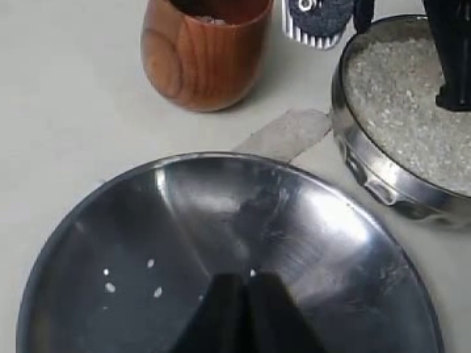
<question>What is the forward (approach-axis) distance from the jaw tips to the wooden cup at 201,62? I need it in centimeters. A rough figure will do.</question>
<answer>25 centimeters</answer>
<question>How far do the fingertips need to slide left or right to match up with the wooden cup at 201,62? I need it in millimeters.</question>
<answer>left 22 millimeters</answer>
